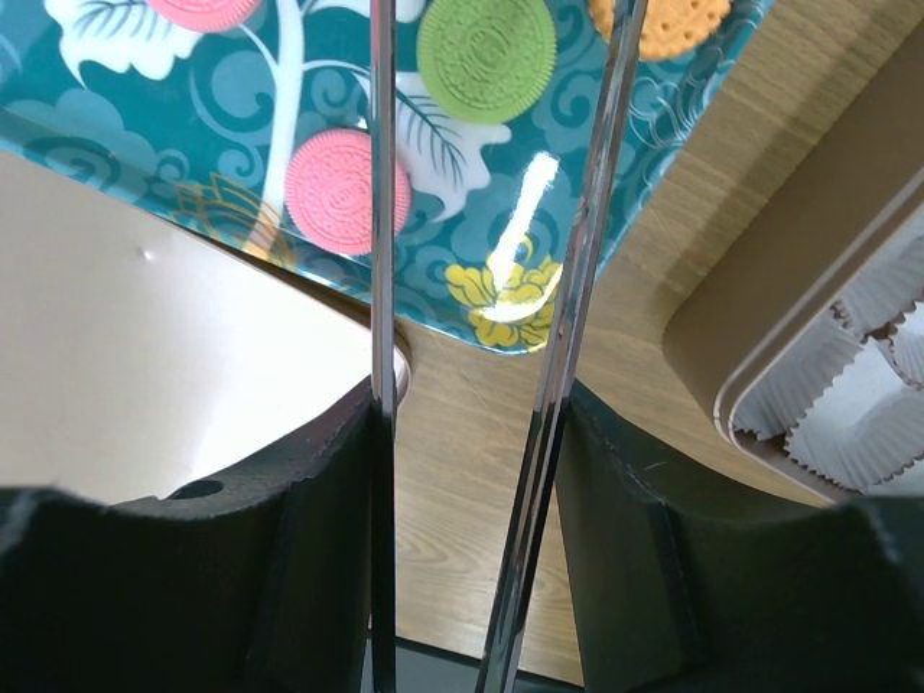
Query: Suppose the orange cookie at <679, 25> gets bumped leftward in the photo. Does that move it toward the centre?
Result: yes
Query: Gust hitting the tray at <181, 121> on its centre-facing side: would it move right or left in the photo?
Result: left
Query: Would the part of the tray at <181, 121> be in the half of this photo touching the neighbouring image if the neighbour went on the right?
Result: no
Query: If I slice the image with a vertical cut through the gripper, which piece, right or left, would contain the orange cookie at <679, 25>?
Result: right
